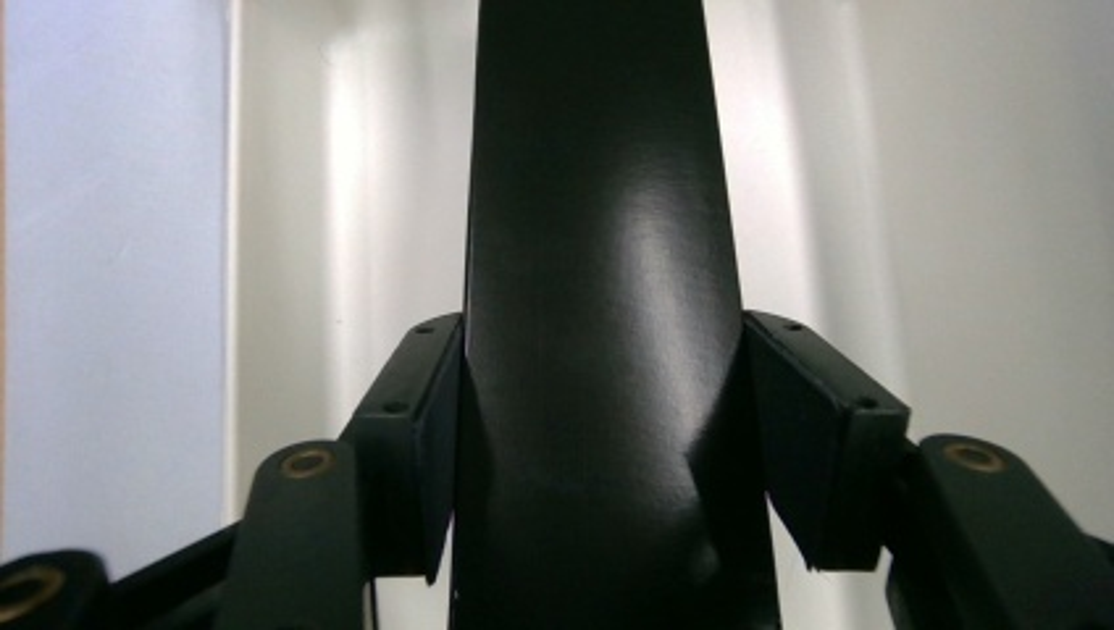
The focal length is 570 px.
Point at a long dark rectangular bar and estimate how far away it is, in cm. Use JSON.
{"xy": [613, 536], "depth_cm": 8.4}
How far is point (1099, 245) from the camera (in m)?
0.13
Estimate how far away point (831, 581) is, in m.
0.18
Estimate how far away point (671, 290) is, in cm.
9.6
